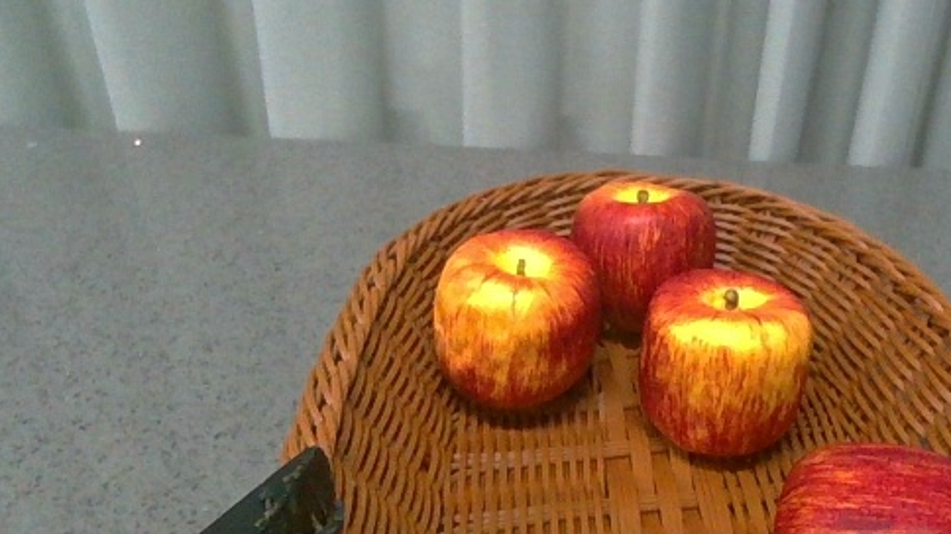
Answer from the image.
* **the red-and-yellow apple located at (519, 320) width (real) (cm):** 7
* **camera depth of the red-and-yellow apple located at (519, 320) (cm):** 29
